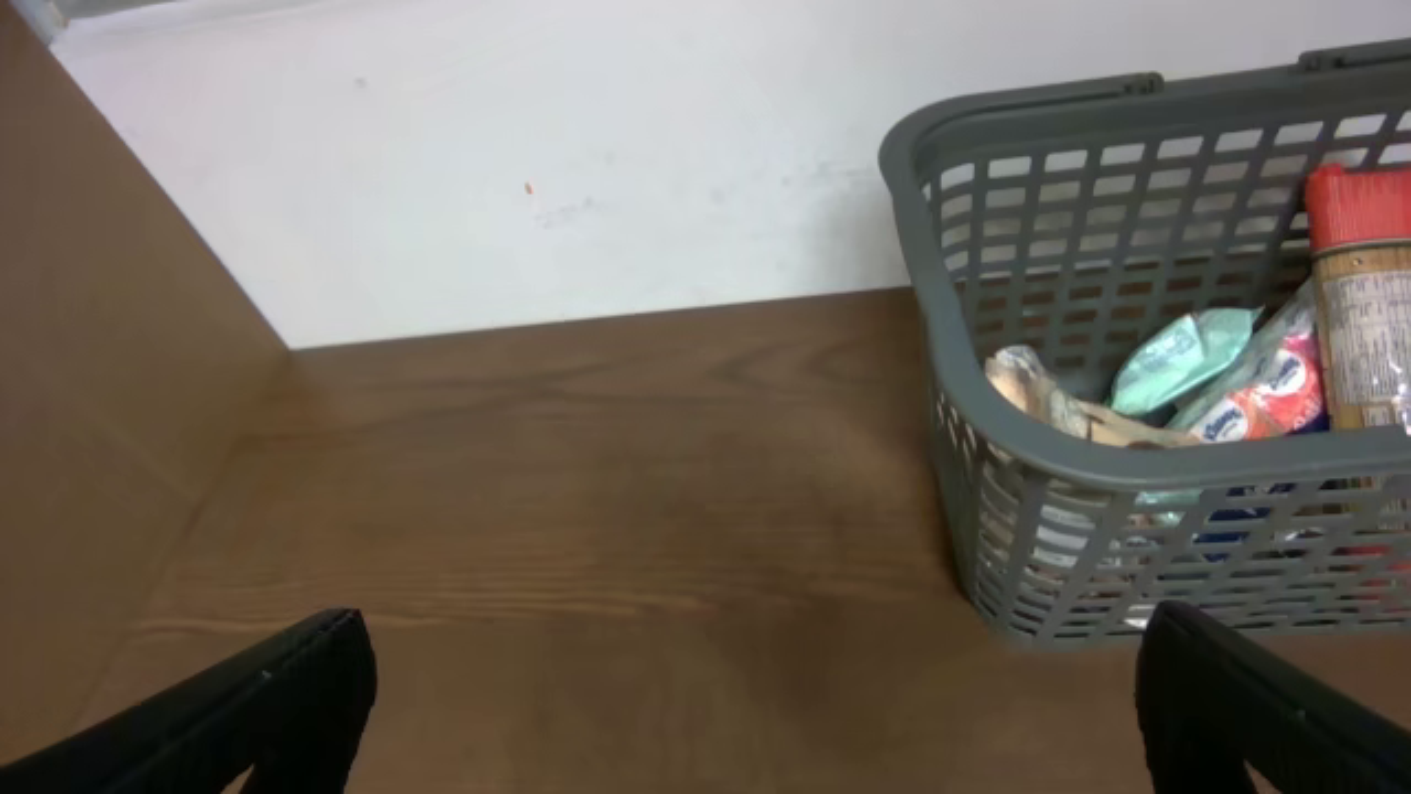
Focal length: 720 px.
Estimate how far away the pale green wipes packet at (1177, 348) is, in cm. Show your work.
True size ≈ 4.7 cm
Edge pixels: (1164, 328), (1201, 383)
Size in pixels = √((1201 - 1164)² + (383 - 328)²) = 66 px
Depth = focal length · true size / size in pixels = 720 · 4.7 / 66 = 51.3 cm
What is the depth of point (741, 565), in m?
0.568
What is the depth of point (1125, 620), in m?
0.431
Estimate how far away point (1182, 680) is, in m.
0.083
